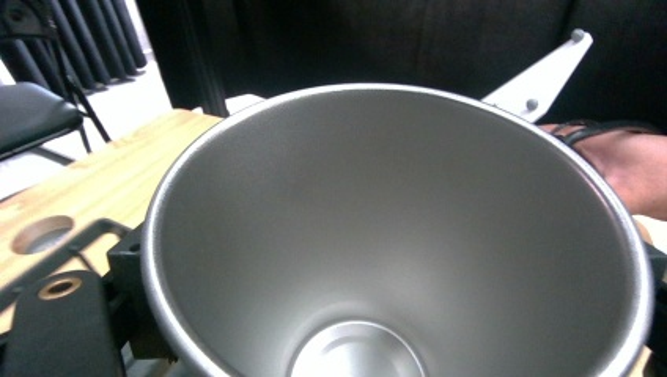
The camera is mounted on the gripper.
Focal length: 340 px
Quick one: the surface at <650, 159> nearer the lens than the surface at <213, 79>?
Answer:
yes
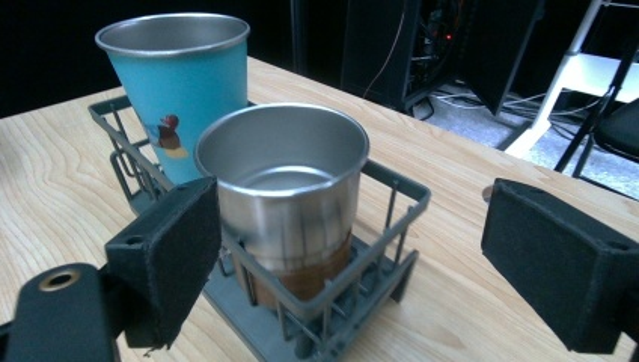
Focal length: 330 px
Quick one: the blue cup at <177, 79> nearer the lens than the surface at <454, 325>?
Answer:
yes
